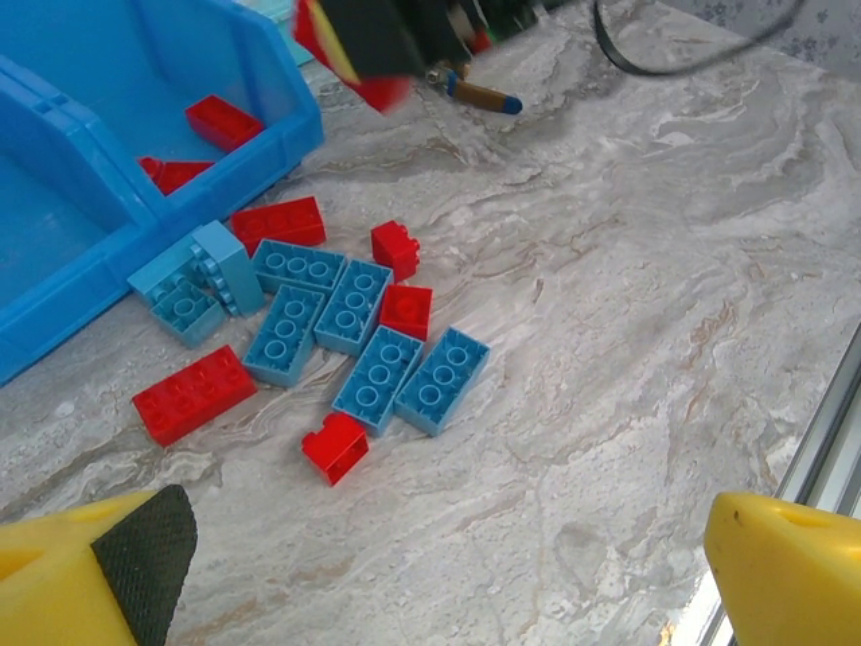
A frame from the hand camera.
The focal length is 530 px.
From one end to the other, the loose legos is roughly 6.3cm.
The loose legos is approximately 3.3cm in width.
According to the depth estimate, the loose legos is 32.9cm from the camera.
